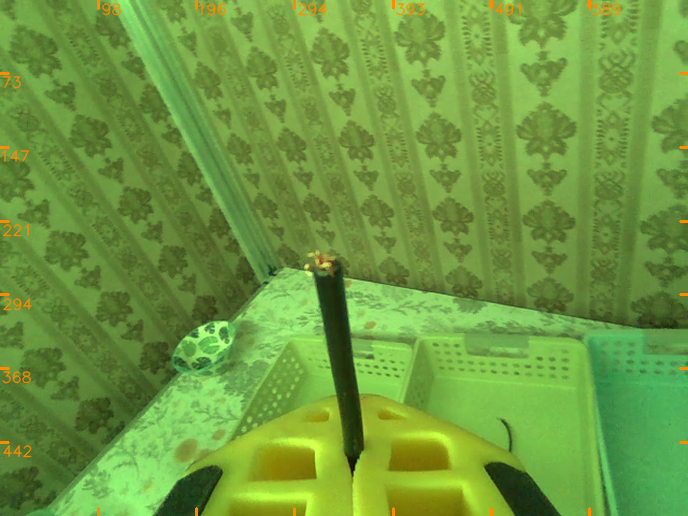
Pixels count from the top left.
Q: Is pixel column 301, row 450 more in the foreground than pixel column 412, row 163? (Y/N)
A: Y
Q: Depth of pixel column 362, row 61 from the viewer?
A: approx. 58.1 centimetres
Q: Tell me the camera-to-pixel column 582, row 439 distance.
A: approx. 48.4 centimetres
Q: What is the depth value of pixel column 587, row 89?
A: approx. 46.0 centimetres
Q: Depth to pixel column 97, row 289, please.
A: approx. 73.5 centimetres
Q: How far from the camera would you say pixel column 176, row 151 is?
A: approx. 82.7 centimetres
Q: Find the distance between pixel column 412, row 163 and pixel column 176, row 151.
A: approx. 47.8 centimetres
